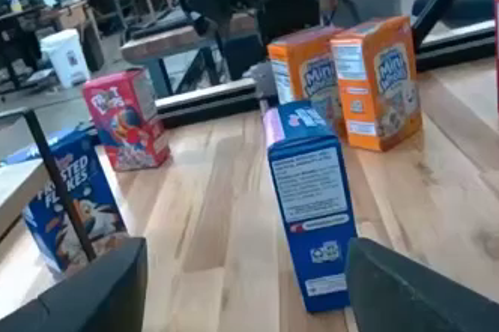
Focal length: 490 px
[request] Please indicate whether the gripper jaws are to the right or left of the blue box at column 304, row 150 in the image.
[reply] left
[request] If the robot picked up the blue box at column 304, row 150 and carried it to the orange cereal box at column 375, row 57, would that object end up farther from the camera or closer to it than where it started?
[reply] farther
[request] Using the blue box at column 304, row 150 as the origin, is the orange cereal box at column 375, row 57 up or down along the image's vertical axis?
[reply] up
